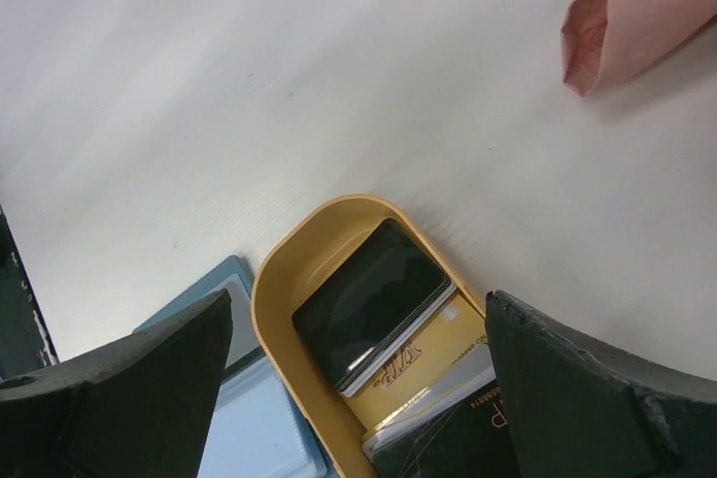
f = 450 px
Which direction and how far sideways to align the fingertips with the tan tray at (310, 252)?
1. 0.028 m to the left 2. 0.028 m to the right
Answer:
1
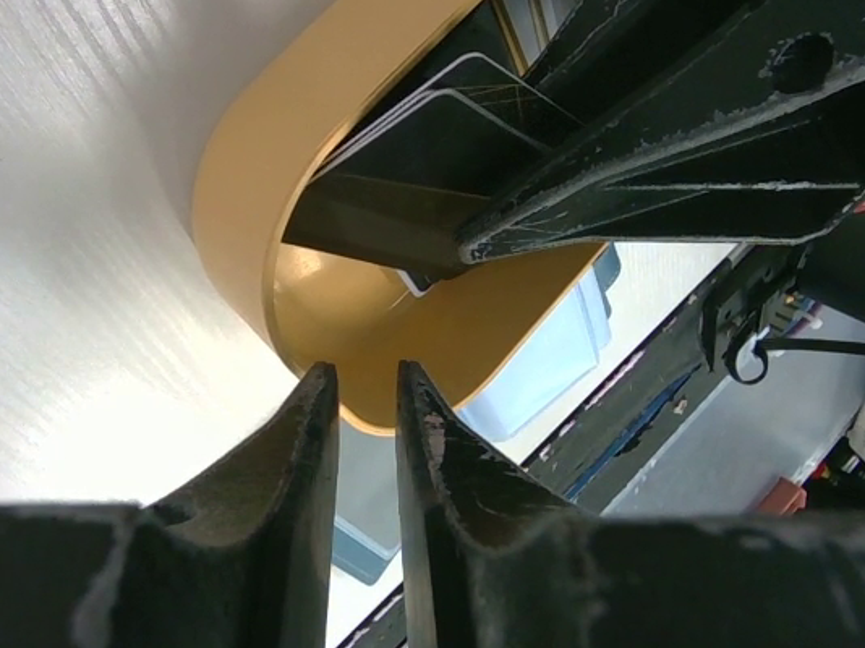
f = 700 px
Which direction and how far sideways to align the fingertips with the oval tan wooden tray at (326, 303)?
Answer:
0.011 m to the left
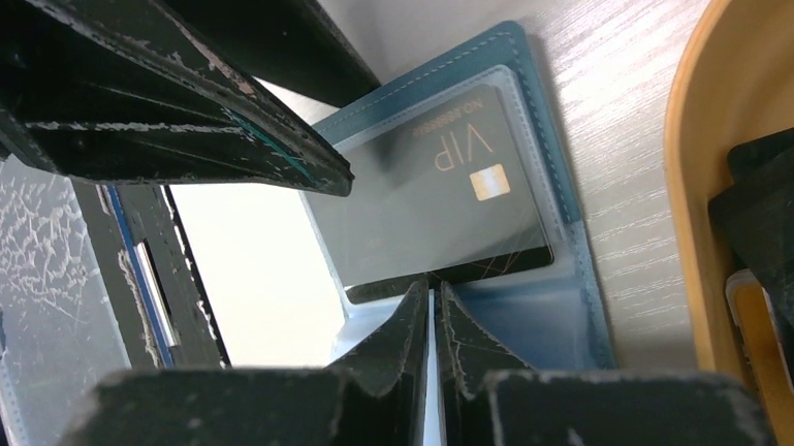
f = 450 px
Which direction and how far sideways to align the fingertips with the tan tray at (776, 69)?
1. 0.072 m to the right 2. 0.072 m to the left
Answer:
1
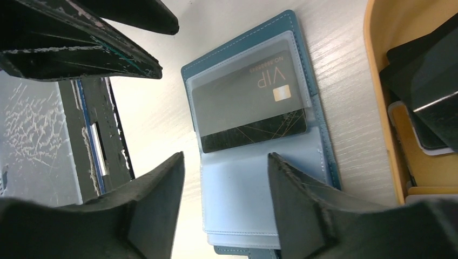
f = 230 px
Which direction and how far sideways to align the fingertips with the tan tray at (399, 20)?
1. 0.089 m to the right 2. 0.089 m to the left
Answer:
1
